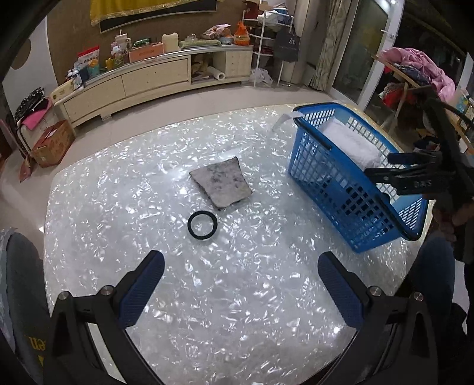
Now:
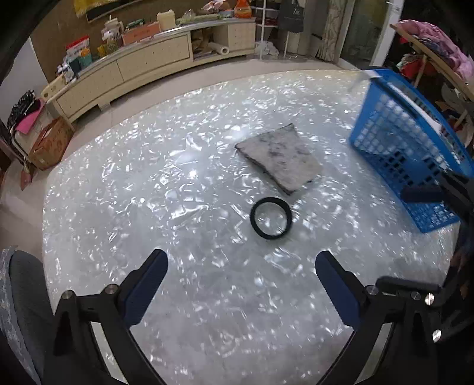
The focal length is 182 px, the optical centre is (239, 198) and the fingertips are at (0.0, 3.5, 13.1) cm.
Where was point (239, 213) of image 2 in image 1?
[182, 219]
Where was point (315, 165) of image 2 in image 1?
[245, 190]
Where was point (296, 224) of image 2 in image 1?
[221, 232]
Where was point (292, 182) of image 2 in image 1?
[222, 202]
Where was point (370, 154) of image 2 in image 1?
[303, 181]
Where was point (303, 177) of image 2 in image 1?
[232, 198]
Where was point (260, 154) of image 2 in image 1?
[205, 180]
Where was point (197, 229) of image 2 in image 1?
[154, 227]
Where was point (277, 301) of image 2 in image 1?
[198, 283]
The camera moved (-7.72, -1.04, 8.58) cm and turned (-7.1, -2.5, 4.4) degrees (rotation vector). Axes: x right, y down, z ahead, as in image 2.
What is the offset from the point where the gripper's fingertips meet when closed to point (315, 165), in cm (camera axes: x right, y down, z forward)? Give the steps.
Same point in image 1: (245, 190)
Lens distortion: too large to triangulate
Depth ≈ 22.0 cm
Right of the camera ≈ 9.9 cm
Down from the camera ≈ -4.3 cm
Offset = (right, down, depth) - fingertips = (9.9, -4.3, 22.0) - (0.0, 3.5, 13.1) = (9.9, -7.8, 8.9) cm
Between the fingers? no
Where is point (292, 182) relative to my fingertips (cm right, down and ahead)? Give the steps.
Same point in image 1: (222, 202)
Lens distortion: small
With the camera's turn undone = (222, 202) rotated by (7.1, 2.5, -4.4) degrees = (229, 180)
Shift in x = 229 - 292 = -63 px
Pixels from centre = 229 - 239 = -10 px
Depth = (focal length × move right - pixels from centre × move ahead) / shift = (182 × (-7.72) - (-10) × 8.58) / (-63) = (-1405.04 - (-85.8)) / (-63) = -1319.24 / (-63) = 20.9 cm
Right of the camera ≈ 6.3 cm
Down from the camera ≈ -1.8 cm
Offset = (right, down, depth) - fingertips = (6.3, -1.8, 20.9) - (0.0, 3.5, 13.1) = (6.3, -5.3, 7.8) cm
Between the fingers? no
